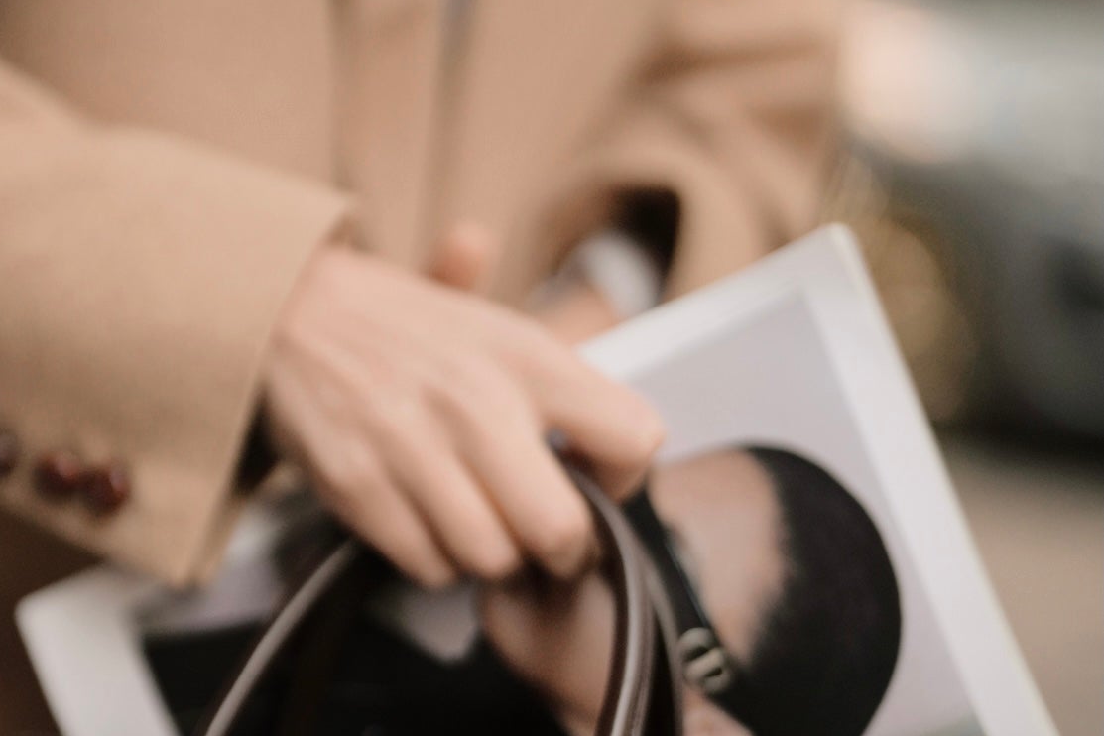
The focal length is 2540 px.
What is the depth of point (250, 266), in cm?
76.5
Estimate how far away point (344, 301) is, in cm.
77.1
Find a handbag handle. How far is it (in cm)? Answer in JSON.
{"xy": [617, 692], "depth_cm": 72.3}
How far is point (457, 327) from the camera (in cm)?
76.7
